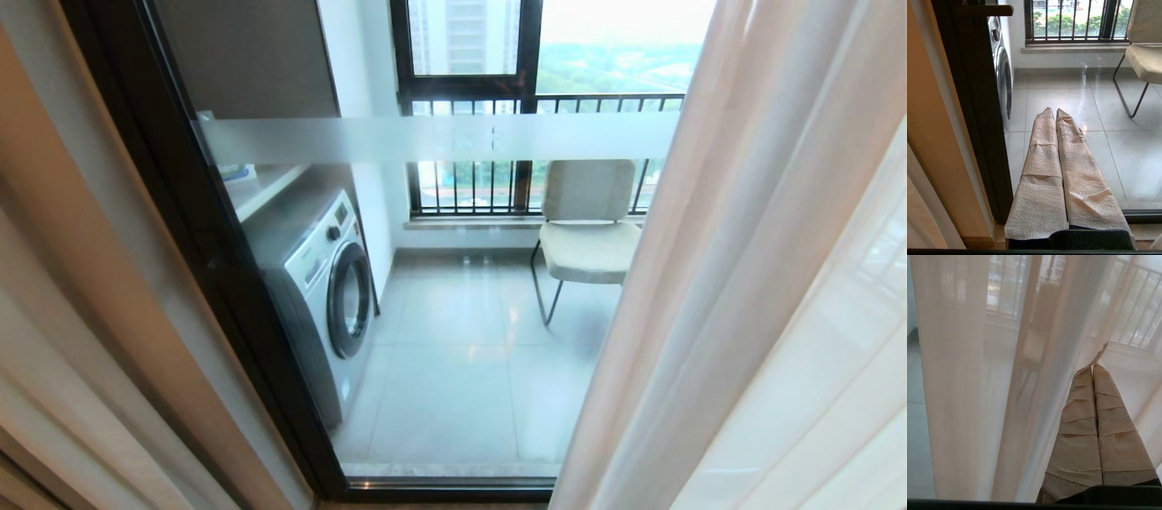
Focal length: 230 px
Which is the closer of the two, point x=909, y=363 or point x=921, y=444? Answer in JSON. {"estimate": "point x=921, y=444"}
does the camera sit more than 4 meters from point x=919, y=416
Answer in JSON. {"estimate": false}
What is the distance between point x=912, y=407 and point x=921, y=444, measured point to point? (Unit: m) Round it. Answer in JSON. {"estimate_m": 0.3}
How far away from the viewer does point x=912, y=407 sit? (Unit: m) Round it. Answer in JSON. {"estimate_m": 1.5}
